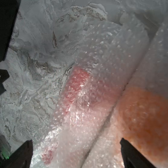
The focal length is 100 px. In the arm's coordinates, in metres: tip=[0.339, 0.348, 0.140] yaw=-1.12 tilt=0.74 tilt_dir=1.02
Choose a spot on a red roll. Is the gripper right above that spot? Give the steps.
Red roll: at (78, 97)
Going straight down, the gripper lands at: (98, 131)
Offset right in the picture ≈ -0.022 m
Offset up in the picture ≈ 0.046 m
Picture right, in the arm's axes = (cos(yaw), sin(yaw)) = (cos(-1.12), sin(-1.12)) = (0.436, -0.900)
Picture up, in the arm's axes = (-sin(yaw), cos(yaw)) = (0.900, 0.436)
Move = offset right · picture right + offset up · picture up = -0.022 · (0.436, -0.900) + 0.046 · (0.900, 0.436) = (0.032, 0.040) m
Target = tip + move = (0.339, 0.348) + (0.032, 0.040) = (0.371, 0.388) m
Length of the move = √(0.032² + 0.040²) = 0.051 m
Lined up (within 0.02 m)? 0.051 ≥ 0.02, so no
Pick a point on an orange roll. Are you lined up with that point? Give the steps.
Orange roll: at (157, 110)
Going straight down, the gripper lands at: (98, 131)
Offset right in the picture ≈ 0.071 m
Offset up in the picture ≈ 0.031 m
Picture right, in the arm's axes = (cos(yaw), sin(yaw)) = (cos(-1.12), sin(-1.12)) = (0.436, -0.900)
Picture up, in the arm's axes = (-sin(yaw), cos(yaw)) = (0.900, 0.436)
Move = offset right · picture right + offset up · picture up = 0.071 · (0.436, -0.900) + 0.031 · (0.900, 0.436) = (0.059, -0.050) m
Target = tip + move = (0.339, 0.348) + (0.059, -0.050) = (0.398, 0.298) m
Length of the move = √(0.059² + (-0.050)²) = 0.077 m
Lined up (within 0.02 m)? 0.077 ≥ 0.02, so no
